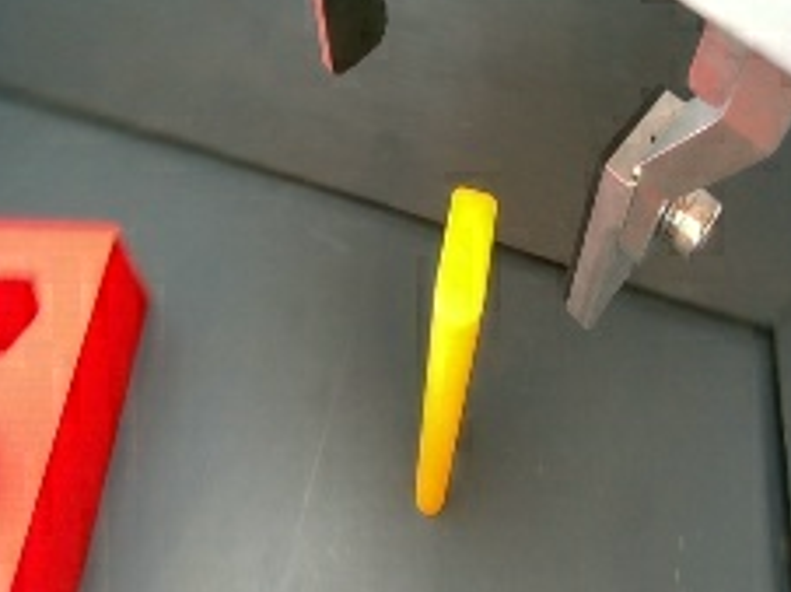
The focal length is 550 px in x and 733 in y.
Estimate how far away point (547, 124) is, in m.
0.335
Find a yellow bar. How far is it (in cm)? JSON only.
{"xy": [460, 285], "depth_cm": 16.6}
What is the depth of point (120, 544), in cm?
26.9
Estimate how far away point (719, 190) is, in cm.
32.6
